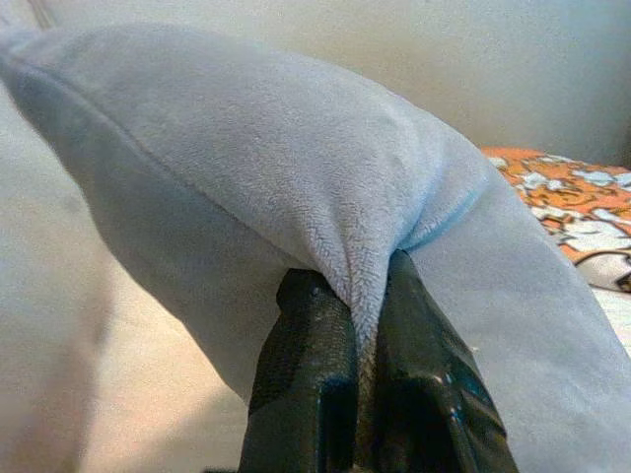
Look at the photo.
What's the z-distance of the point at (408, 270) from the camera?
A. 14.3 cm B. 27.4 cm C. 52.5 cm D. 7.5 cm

D

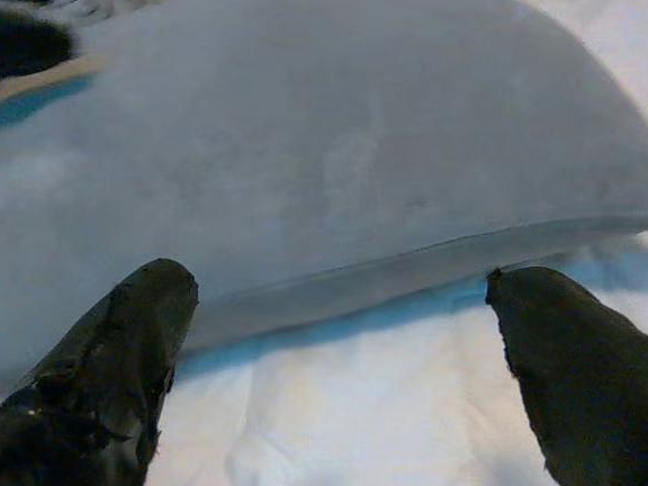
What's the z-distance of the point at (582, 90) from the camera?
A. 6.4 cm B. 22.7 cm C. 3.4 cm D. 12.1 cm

B

